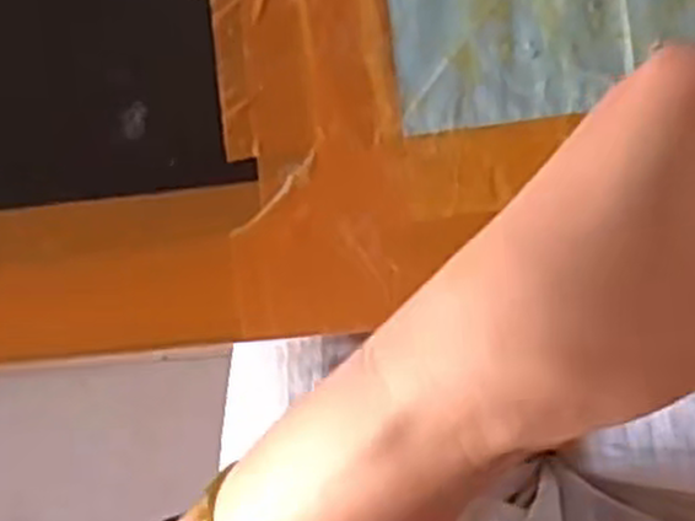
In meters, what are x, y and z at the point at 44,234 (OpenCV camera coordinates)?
(-0.086, -0.007, 0.291)

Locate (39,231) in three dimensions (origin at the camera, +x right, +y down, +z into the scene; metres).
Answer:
(-0.087, -0.008, 0.292)

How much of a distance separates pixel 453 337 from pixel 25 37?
0.18 metres

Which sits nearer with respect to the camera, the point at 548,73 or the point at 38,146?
the point at 548,73

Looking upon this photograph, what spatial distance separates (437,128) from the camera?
0.872 ft

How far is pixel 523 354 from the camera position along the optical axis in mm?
175

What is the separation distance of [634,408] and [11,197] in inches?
7.79

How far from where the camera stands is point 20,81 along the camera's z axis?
297mm

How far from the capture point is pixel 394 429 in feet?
0.60

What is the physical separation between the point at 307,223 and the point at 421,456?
0.341 ft

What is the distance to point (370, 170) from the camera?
10.62 inches

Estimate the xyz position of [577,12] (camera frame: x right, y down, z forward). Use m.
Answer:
(0.063, -0.067, 0.258)

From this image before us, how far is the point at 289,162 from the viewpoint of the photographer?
27.5 cm

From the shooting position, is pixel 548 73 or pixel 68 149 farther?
pixel 68 149

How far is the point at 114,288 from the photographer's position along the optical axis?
285 mm

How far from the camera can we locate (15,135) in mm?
297

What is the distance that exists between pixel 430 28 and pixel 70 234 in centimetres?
11.8

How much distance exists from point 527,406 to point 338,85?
0.418 feet

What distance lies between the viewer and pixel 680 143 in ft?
0.58

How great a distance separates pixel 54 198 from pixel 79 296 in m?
0.03
